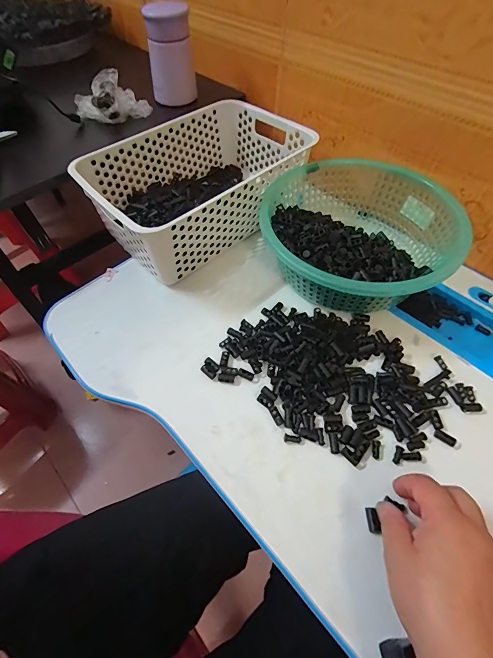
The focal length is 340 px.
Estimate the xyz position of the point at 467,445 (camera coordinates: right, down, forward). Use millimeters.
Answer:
(216, 112, 359)

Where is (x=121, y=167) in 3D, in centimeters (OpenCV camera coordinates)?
(-18.6, -24.1, 47.8)

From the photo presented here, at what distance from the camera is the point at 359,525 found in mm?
317

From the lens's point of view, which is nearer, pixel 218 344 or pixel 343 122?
pixel 218 344

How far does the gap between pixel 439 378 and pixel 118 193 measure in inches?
19.53

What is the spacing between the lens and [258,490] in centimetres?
33.1

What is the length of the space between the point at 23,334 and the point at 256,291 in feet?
3.505

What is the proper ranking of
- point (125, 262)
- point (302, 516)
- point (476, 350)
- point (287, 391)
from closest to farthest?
1. point (302, 516)
2. point (287, 391)
3. point (476, 350)
4. point (125, 262)

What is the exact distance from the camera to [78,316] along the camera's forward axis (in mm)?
435

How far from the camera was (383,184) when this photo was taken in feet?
1.607

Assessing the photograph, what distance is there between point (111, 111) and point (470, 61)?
46.2 centimetres

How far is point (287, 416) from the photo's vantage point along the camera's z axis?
1.192ft

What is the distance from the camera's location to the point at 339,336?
405mm

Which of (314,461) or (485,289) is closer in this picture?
(314,461)

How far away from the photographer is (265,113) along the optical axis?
518 millimetres

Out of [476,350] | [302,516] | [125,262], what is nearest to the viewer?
[302,516]

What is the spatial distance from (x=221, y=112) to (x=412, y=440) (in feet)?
1.802

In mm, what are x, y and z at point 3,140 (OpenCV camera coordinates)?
(-356, -276, 457)

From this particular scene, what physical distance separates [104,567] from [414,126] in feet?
2.105

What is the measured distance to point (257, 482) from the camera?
334 mm

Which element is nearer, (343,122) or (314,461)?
(314,461)

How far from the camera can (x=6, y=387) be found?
0.817 metres

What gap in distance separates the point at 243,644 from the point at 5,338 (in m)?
1.143
